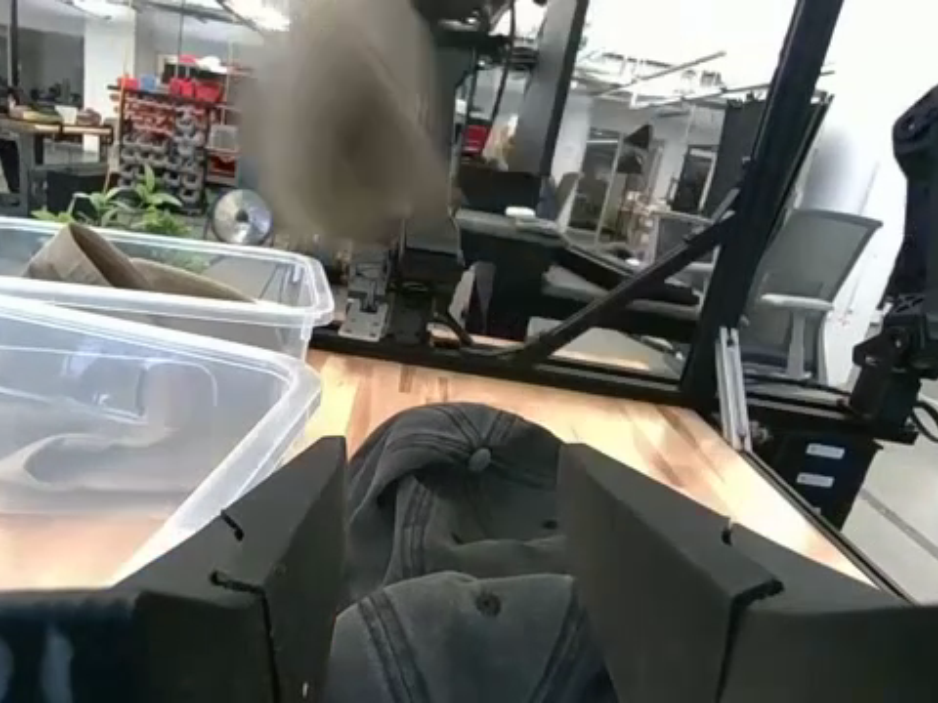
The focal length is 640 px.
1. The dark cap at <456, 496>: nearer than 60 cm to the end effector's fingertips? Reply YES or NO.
YES.
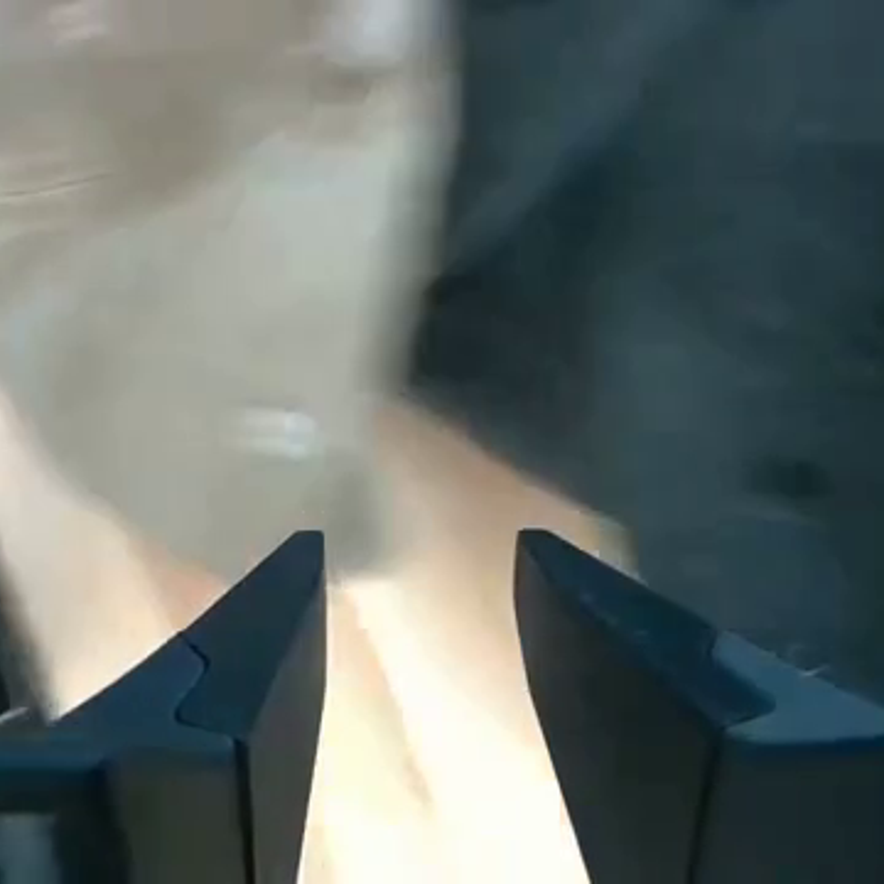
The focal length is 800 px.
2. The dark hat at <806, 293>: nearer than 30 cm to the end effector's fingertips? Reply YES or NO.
YES.
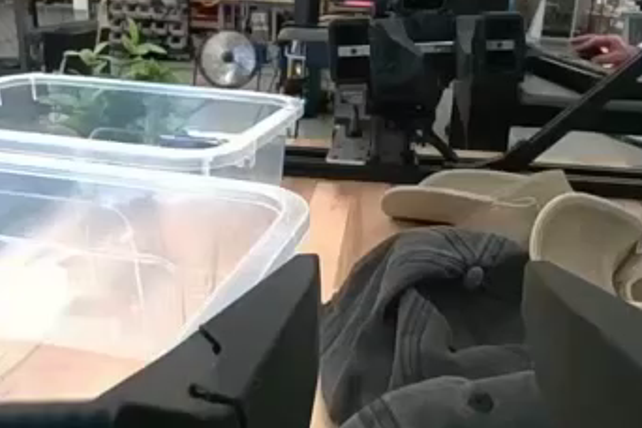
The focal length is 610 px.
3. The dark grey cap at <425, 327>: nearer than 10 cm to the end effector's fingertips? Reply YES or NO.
NO.
